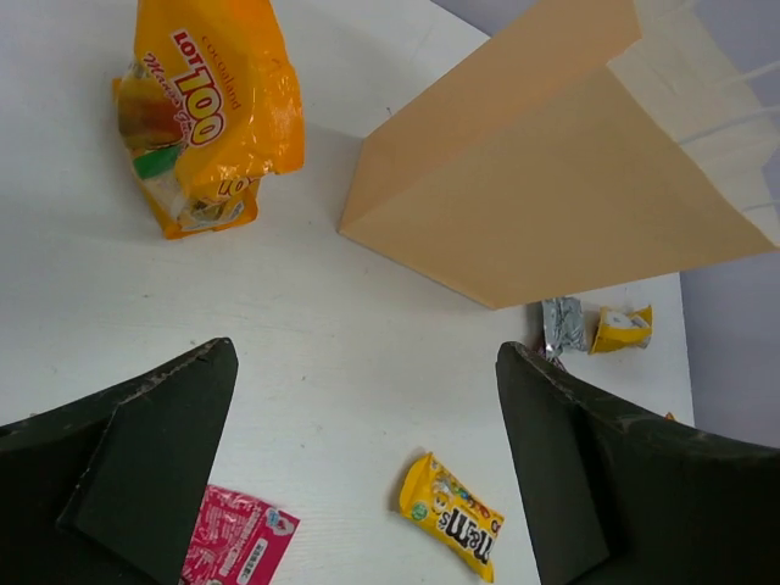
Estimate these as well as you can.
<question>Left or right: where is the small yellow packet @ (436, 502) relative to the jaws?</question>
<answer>right</answer>
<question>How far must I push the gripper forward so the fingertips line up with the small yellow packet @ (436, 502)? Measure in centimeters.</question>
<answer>4.9 centimeters</answer>
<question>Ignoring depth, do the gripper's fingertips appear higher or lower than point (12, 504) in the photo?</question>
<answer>higher</answer>
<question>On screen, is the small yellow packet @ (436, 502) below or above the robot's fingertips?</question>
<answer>below</answer>
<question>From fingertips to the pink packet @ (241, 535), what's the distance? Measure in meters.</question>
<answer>0.264 meters</answer>
